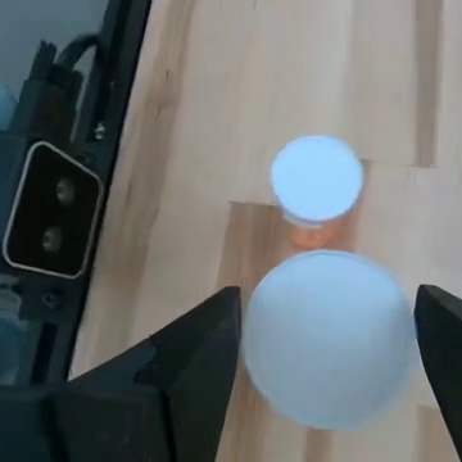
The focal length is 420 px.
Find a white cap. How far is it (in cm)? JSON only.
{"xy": [330, 322], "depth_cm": 10.6}
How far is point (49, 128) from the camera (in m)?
0.152
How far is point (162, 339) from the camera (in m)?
0.074
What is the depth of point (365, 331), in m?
0.106
